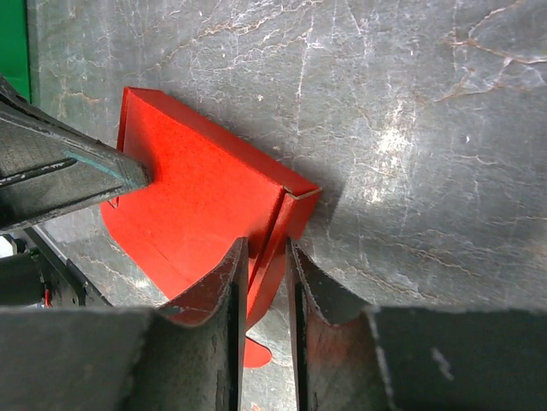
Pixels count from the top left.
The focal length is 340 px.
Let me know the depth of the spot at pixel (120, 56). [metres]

0.235 m.

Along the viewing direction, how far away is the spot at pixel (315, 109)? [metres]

0.146 m.

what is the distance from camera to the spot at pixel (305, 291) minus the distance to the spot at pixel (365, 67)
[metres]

-0.041 m.

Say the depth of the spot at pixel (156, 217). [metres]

0.190 m.

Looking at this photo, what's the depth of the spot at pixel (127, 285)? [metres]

0.287 m.

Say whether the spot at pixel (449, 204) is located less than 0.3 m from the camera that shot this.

Yes.

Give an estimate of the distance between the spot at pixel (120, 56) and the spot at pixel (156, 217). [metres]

0.128 m.

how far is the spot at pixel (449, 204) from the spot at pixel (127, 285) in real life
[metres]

0.262 m.

